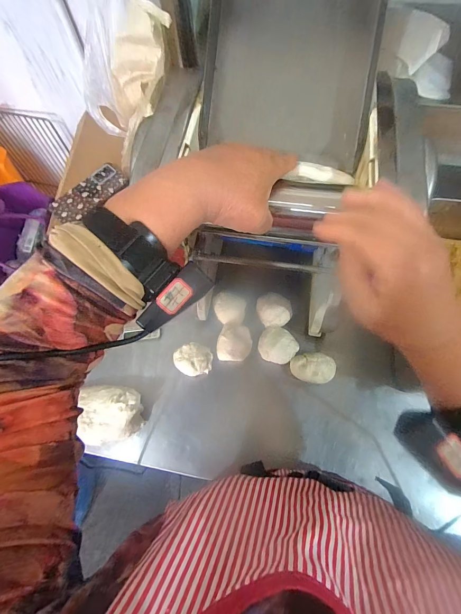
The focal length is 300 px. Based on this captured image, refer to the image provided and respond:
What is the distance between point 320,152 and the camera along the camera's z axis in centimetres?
35.7

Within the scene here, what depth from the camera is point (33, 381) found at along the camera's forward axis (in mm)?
204

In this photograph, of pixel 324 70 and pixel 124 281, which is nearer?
pixel 124 281

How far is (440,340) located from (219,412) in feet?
1.366

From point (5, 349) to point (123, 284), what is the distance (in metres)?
0.086

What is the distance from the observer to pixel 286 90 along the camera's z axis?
0.362 meters

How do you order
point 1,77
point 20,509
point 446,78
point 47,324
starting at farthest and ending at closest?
point 1,77 > point 446,78 > point 47,324 > point 20,509

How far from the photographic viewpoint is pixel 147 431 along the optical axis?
0.542 m

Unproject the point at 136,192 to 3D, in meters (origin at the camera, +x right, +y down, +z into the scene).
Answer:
(-0.070, -0.085, 0.222)

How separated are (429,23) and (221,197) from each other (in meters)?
0.430

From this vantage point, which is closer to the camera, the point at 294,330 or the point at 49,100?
the point at 294,330

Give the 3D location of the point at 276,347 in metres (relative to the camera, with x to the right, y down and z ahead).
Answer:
(0.085, 0.076, 0.555)

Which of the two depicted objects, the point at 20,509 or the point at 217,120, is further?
the point at 217,120

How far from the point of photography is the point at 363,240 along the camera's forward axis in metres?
0.215

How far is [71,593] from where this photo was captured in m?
0.177

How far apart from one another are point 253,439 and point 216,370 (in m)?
0.141

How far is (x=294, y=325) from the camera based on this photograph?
64.7 cm

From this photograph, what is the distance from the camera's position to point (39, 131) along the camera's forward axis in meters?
0.942

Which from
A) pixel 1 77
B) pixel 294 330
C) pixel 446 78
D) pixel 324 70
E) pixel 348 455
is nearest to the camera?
pixel 324 70

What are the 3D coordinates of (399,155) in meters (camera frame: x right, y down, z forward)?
(0.162, -0.145, 0.287)

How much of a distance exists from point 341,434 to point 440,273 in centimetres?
41.9

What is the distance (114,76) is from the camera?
0.359 metres

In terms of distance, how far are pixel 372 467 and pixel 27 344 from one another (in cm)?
53.6
